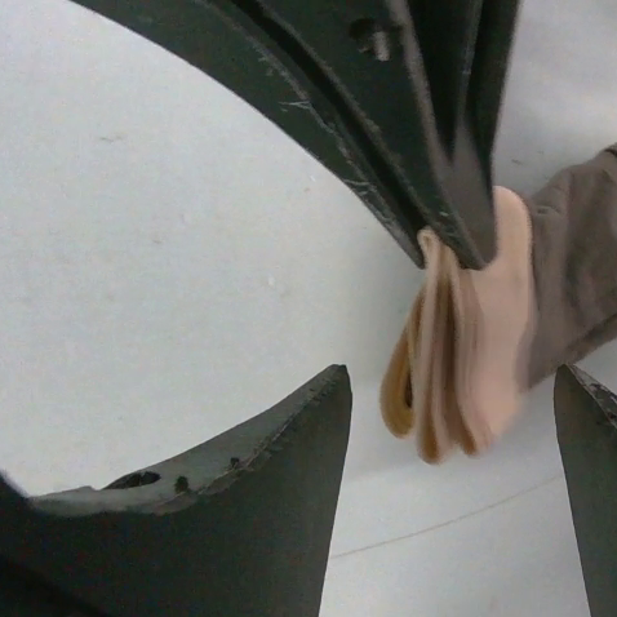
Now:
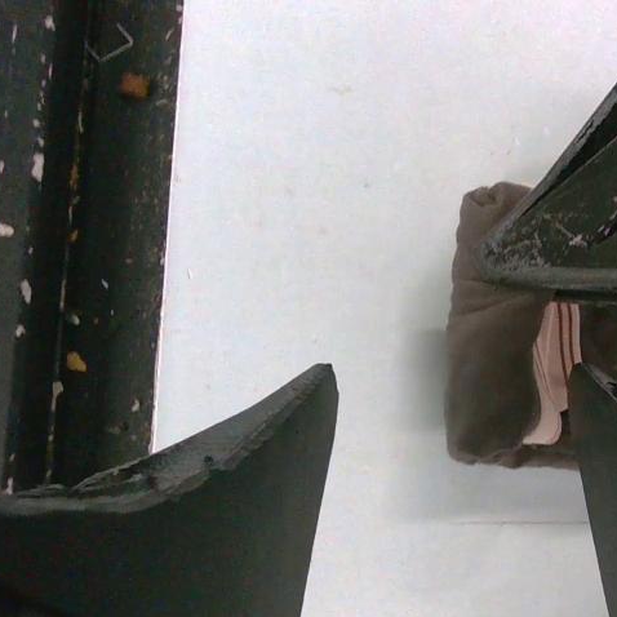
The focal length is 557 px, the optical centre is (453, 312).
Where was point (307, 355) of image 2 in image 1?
[114, 436]
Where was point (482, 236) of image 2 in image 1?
moved
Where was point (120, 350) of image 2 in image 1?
out of view
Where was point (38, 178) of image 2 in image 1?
out of view
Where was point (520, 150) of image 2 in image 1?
[318, 186]
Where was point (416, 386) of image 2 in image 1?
hidden
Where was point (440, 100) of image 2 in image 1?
[228, 142]
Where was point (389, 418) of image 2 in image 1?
hidden
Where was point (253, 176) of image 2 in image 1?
[11, 246]
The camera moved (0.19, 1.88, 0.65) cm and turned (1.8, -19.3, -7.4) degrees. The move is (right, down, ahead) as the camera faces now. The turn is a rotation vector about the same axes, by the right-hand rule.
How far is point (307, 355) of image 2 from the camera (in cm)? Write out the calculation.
Match in image 1: (114, 436)
Lens distortion: small
With the camera's turn undone = (114, 436) rotated by (-1.8, 19.3, 7.4) degrees = (321, 409)
Parallax in y = 409 - 355 = 54 px
Pixels from centre = 409 - 312 = 97 px
Depth = (focal length × move down - pixels from centre × move ahead) / parallax = (557 × 1.88 - 97 × 0.65) / 54 = (1047.16 - 63.05) / 54 = 984.11 / 54 = 18.2 cm
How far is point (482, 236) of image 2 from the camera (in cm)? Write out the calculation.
Match in image 1: it moved, so can't triangulate
Depth ≈ 15.9 cm
